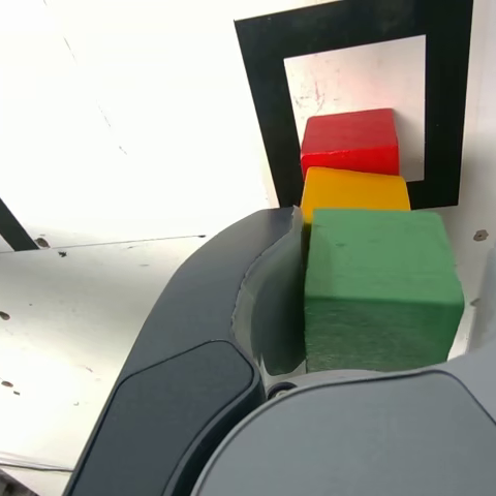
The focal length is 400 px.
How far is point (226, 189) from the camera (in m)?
0.224
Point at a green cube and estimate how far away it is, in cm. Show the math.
Pixel: (384, 297)
Edges: (305, 290), (461, 290)
Span in pixels = 461 - 305 = 156 px
True span ≈ 3.9 cm
Distance = focal length * true span / span in pixels = 400 * 3.9 / 156 = 10.0 cm
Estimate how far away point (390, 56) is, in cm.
17.3
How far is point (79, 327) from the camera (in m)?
0.320
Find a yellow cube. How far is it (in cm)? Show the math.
Pixel: (332, 188)
Edges: (302, 196), (405, 182)
Span in pixels = sqrt((405 - 302)^2 + (196 - 182)^2) = 104 px
True span ≈ 4.2 cm
Distance = focal length * true span / span in pixels = 400 * 4.2 / 104 = 16.2 cm
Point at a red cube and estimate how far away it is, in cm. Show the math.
Pixel: (357, 142)
Edges: (302, 144), (396, 141)
Span in pixels = sqrt((396 - 302)^2 + (144 - 141)^2) = 94 px
True span ≈ 4.0 cm
Distance = focal length * true span / span in pixels = 400 * 4.0 / 94 = 17.0 cm
